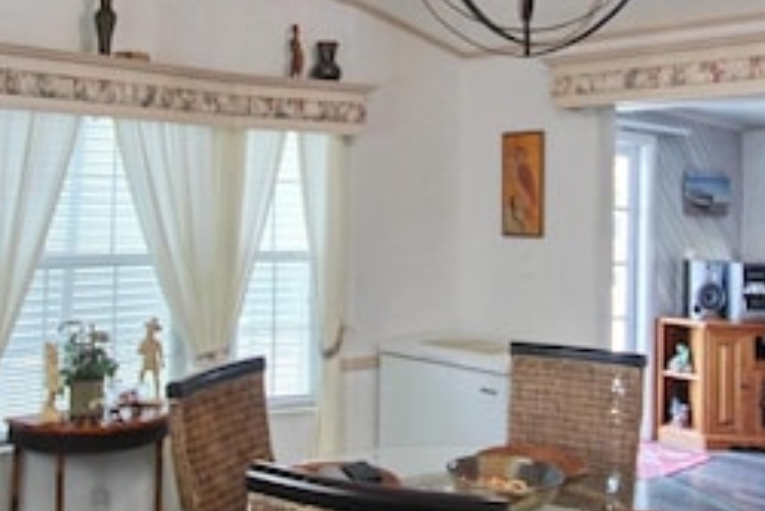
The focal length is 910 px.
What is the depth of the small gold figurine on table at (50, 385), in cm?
367.8
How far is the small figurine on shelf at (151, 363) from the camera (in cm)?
398.3
